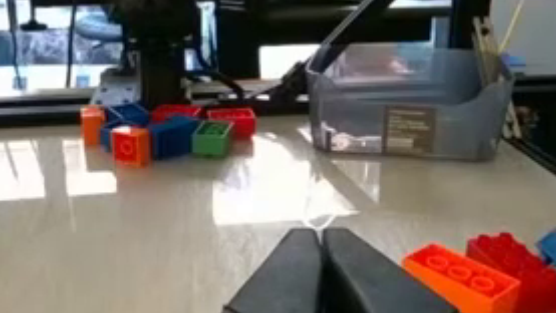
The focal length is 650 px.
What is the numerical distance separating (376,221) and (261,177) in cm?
12.4

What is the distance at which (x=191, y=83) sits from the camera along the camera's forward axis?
2.713 ft

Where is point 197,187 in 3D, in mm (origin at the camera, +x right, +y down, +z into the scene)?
(-72, 27, 572)

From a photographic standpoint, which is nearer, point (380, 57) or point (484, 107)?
point (484, 107)

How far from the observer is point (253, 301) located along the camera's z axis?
7.8cm

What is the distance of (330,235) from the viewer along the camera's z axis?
10.3cm

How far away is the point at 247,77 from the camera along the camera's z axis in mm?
1127

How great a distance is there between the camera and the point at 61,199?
1.797ft

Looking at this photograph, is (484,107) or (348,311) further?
(484,107)

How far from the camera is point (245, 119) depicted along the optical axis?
679 millimetres

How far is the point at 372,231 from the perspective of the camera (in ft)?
1.640

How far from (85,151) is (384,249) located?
330mm

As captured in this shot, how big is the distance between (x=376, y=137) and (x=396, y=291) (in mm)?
563

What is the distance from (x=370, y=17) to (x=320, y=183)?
10.56 inches

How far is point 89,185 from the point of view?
0.575 metres

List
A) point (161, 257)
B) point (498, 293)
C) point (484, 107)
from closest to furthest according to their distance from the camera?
1. point (498, 293)
2. point (161, 257)
3. point (484, 107)

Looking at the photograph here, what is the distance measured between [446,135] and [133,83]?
38.8 cm

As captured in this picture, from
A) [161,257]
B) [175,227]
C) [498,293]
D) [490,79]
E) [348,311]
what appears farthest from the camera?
[490,79]

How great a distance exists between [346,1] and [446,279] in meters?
0.798

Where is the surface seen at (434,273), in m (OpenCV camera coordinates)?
(0.099, 0.075, 0.421)

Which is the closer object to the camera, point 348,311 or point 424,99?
point 348,311

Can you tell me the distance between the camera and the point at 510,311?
408 mm

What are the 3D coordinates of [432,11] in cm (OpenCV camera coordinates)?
(26.2, -24.8, 112.0)
